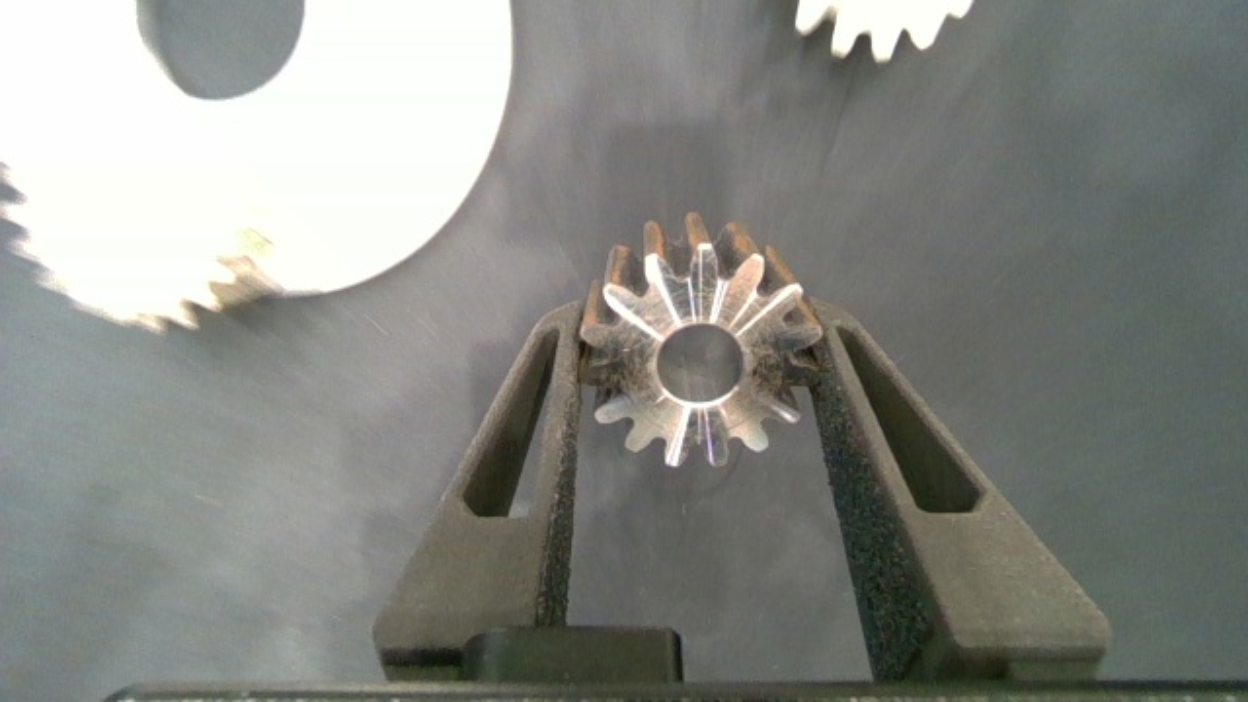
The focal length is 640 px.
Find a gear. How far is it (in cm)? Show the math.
Location: (699, 320)
Edge pixels: (585, 312), (784, 366)
Size in the image = sqrt((784 - 585)^2 + (366 - 312)^2) = 206 px
True size ≈ 3.5 cm
Depth = focal length * true size / size in the image = 640 * 3.5 / 206 = 10.9 cm
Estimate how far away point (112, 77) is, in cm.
15.1
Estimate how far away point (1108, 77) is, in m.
0.152
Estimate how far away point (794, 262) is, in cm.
16.7
